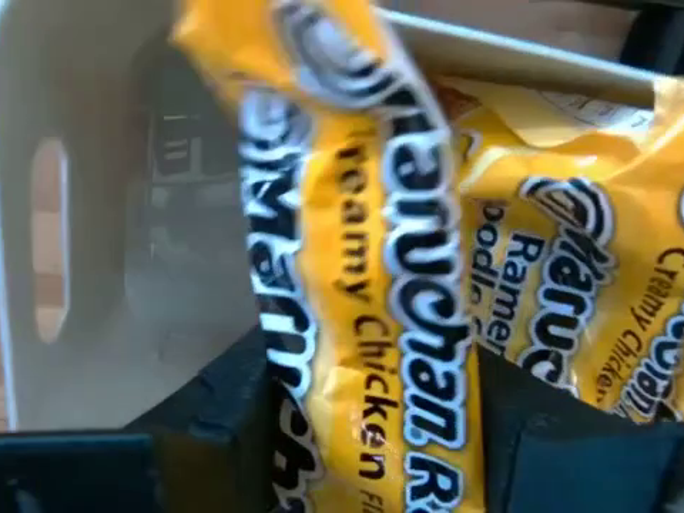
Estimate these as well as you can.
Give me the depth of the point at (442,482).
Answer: about 7.6 centimeters
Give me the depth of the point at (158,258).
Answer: about 18.6 centimeters
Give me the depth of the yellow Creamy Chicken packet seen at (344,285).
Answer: about 7.1 centimeters
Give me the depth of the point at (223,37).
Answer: about 6.7 centimeters
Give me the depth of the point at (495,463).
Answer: about 6.9 centimeters
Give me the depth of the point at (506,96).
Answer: about 10.5 centimeters
